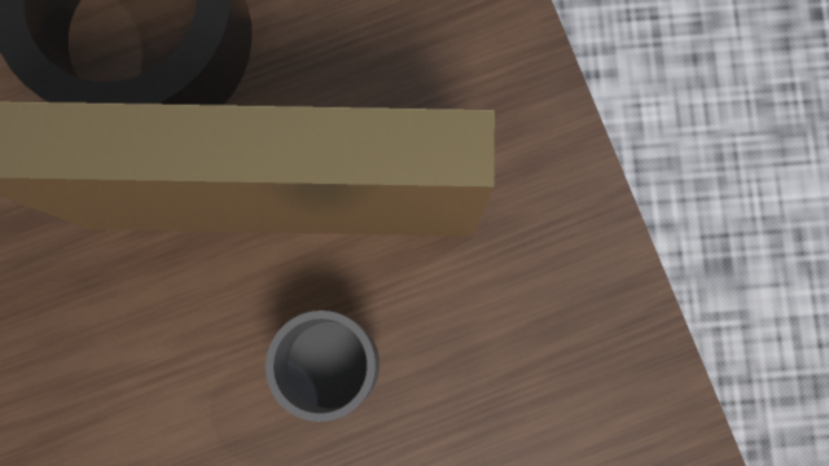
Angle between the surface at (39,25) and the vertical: 0°
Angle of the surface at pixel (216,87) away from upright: 0°
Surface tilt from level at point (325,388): 0°
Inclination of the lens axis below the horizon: 82°
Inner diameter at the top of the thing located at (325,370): 1.5 inches
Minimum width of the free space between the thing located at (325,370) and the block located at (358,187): 1.5 inches
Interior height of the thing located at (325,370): 1.4 inches
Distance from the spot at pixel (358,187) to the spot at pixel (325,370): 5.1 inches
